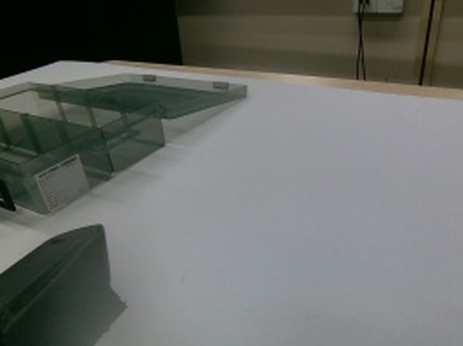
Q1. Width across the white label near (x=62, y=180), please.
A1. Roughly 0.032 meters.

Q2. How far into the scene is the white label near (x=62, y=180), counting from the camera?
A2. I'd say 0.265 meters.

